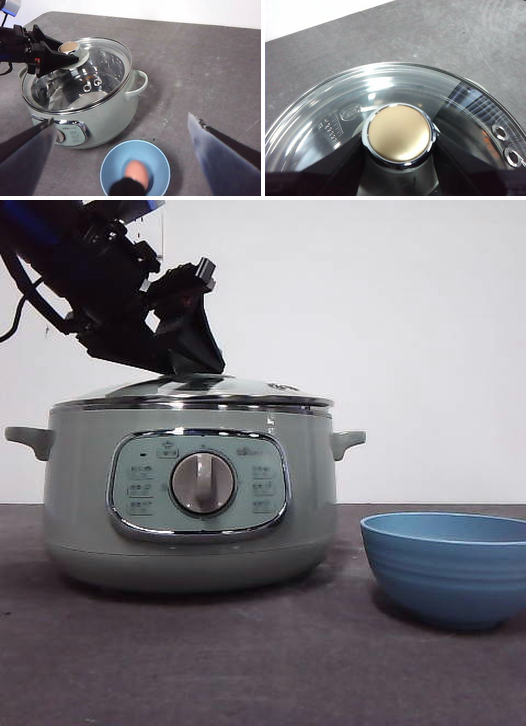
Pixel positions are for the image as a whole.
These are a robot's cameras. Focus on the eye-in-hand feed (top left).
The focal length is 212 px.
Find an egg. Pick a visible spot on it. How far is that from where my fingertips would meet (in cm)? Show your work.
Where the fingertips would meet: at (123, 123), depth ~ 13.4 cm
Egg: at (136, 172), depth ~ 37.6 cm
Ahead = object depth - fingertip depth = 37.6 - 13.4 = 24.2 cm
Right of the fingertips ~ 2.3 cm
Down from the fingertips ~ 13.3 cm
Distance = sqrt(ahead**2 + right**2 + down**2) = sqrt(24.2**2 + 2.3**2 + 13.3**2) = 27.7 cm
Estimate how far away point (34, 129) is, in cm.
10.8
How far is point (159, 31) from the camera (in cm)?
79.1
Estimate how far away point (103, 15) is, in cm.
95.5
